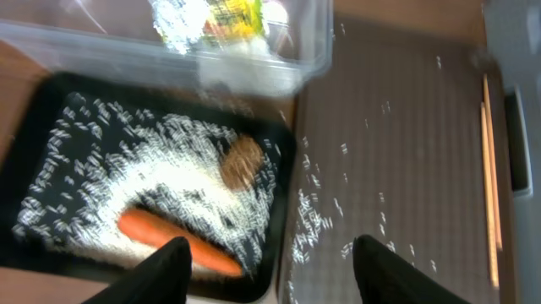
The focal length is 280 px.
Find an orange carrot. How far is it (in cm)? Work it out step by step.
Location: (144, 227)
Endpoints: (120, 218), (238, 263)
Size in pixels = √((238 - 120)² + (263 - 218)²) = 126 px
True size ≈ 12.8 cm
Depth = focal length · true size / size in pixels = 280 · 12.8 / 126 = 28.4 cm
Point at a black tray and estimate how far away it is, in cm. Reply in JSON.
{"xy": [27, 257], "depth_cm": 27.2}
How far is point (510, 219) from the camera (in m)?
0.361
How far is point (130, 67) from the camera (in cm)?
27.7
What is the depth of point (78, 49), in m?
0.243
